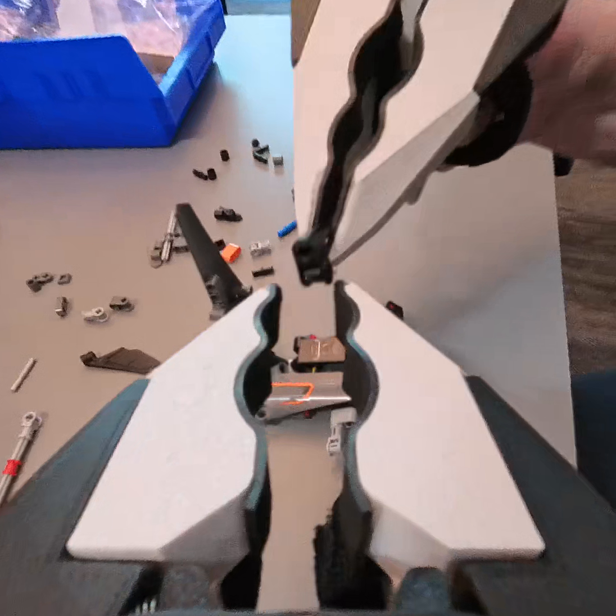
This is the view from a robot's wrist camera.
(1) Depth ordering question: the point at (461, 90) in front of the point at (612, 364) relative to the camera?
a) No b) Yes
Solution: b
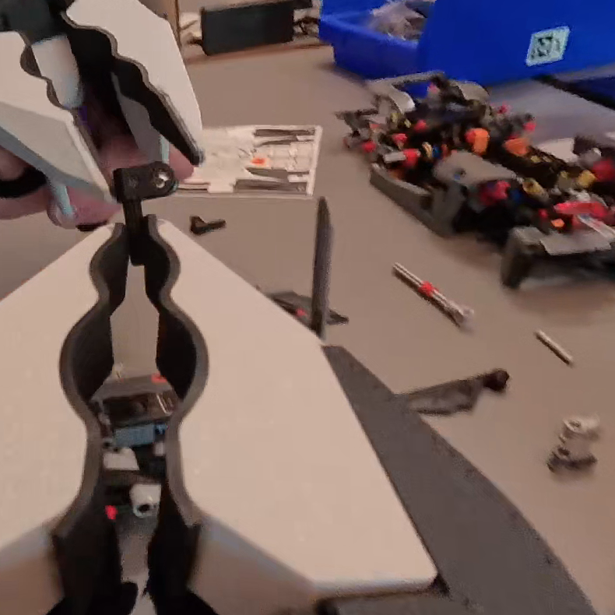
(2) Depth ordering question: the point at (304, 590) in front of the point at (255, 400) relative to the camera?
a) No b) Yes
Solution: b
